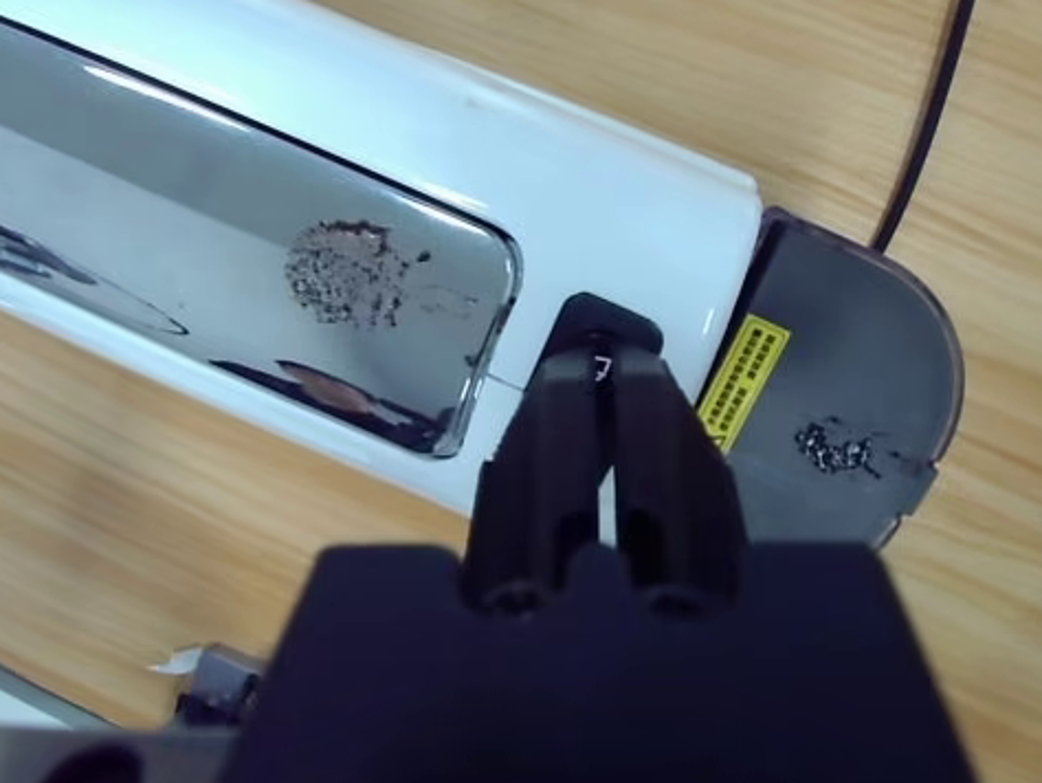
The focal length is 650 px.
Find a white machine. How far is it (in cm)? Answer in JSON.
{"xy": [317, 223], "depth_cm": 12.5}
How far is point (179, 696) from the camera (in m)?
0.432
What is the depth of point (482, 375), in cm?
12.8
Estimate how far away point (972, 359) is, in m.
0.329
